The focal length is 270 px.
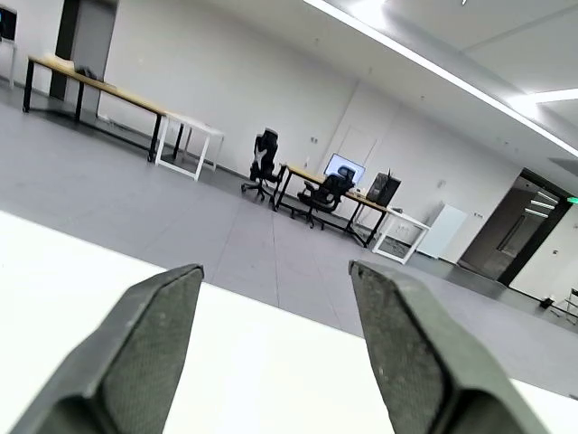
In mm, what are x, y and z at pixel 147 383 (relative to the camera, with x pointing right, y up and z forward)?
(-32, -34, 64)

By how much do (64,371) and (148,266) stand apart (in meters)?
0.40

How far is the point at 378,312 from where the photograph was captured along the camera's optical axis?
76 millimetres

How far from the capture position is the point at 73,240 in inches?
15.59

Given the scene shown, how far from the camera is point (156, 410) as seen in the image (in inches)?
2.66

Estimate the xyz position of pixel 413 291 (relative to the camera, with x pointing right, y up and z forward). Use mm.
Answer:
(31, -13, 68)

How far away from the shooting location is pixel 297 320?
43.2cm

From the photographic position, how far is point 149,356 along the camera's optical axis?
0.07 m

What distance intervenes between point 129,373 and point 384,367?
6.1cm

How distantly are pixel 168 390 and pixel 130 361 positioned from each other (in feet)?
0.08

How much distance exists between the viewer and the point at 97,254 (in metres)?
0.39

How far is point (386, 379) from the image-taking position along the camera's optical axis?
0.07 m

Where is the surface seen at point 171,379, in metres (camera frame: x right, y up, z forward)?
(-0.032, -0.039, 0.076)

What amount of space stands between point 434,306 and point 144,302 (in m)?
0.07

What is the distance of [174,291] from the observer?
3.09 inches

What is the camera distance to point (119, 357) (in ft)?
0.18
